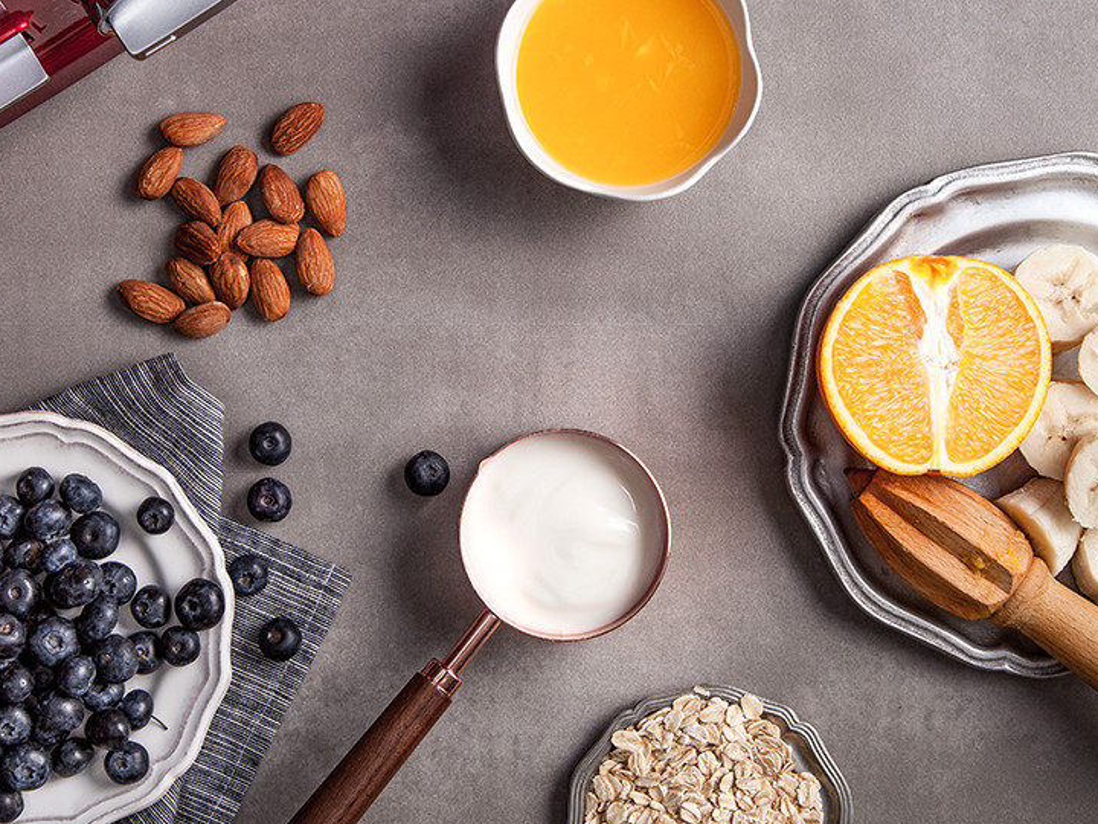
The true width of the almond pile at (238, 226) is 9 cm.
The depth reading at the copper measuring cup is 44 cm.
